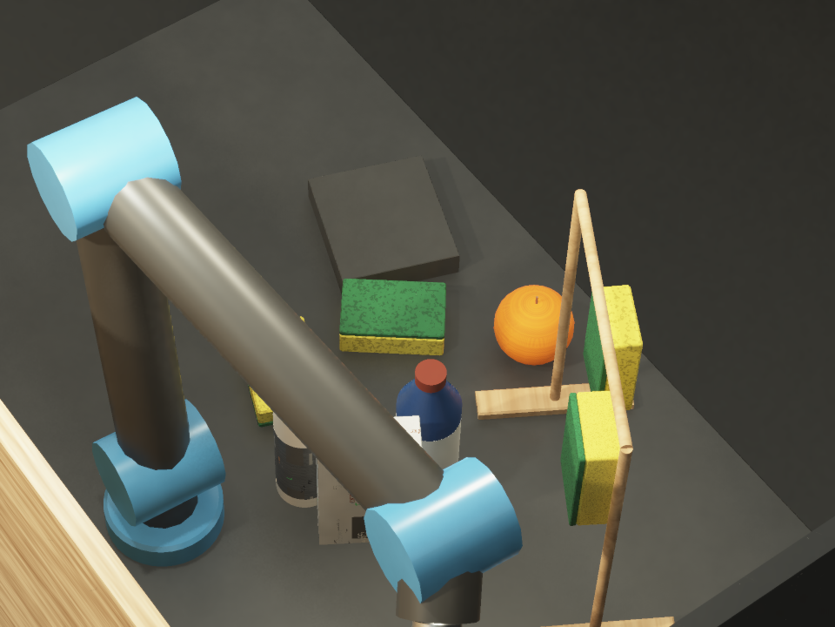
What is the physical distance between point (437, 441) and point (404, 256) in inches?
11.46

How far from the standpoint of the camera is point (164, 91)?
104.24 inches

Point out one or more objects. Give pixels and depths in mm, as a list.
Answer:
- sponge (589,457): 1991 mm

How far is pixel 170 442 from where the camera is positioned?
217.2 cm

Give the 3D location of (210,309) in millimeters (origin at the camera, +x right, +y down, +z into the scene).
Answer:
(-167, -3, 1899)

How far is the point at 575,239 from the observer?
2.181 meters

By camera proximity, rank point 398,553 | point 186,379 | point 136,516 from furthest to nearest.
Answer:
point 186,379 → point 136,516 → point 398,553

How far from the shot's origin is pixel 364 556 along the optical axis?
2298 millimetres

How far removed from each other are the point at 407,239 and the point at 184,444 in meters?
0.414

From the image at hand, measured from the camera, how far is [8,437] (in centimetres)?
181.3

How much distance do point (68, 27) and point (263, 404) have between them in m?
1.524

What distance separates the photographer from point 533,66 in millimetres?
3709

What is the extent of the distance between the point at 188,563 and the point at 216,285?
0.477m

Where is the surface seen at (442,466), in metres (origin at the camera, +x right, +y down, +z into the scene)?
(0.024, 0.149, 2.296)

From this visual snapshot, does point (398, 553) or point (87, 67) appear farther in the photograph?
point (87, 67)

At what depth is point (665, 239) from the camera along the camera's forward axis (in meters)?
3.511

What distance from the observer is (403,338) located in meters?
2.419

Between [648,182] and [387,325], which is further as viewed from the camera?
[648,182]
